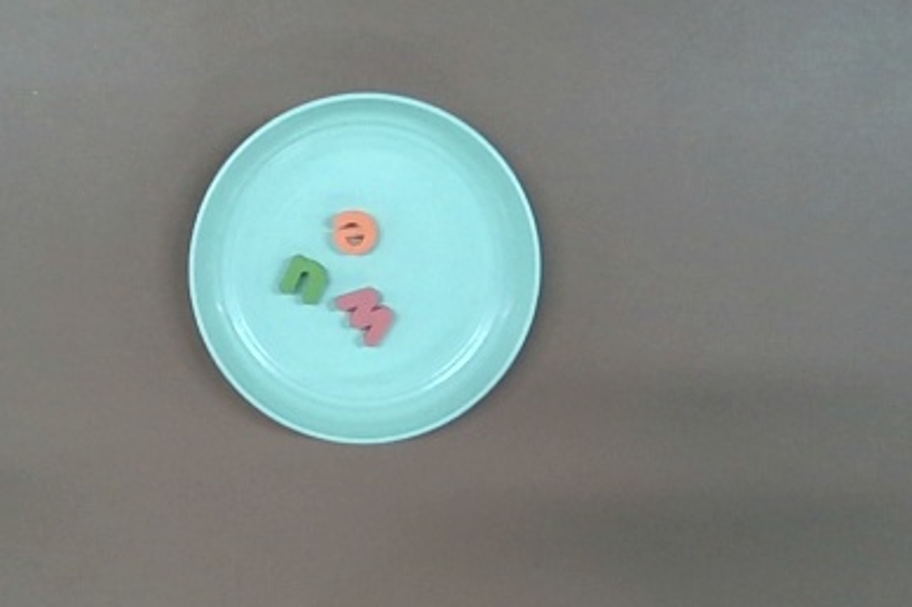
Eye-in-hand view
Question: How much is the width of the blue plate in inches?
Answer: Approximately 7.8 inches.

